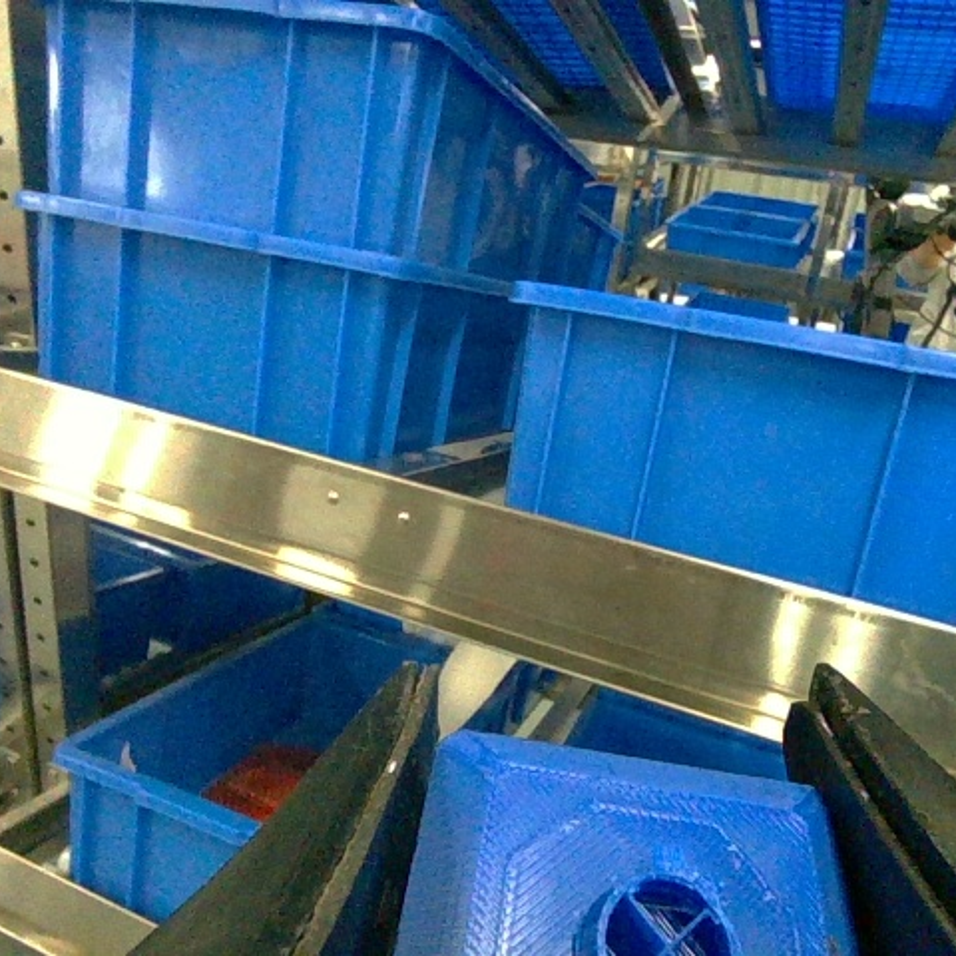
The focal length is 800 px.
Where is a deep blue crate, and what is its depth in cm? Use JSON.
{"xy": [347, 124], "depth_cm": 57.4}
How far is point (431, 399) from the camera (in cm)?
69.9
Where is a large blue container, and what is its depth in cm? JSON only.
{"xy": [152, 841], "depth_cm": 81.8}
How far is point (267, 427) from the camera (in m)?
0.63
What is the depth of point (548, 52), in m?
1.20
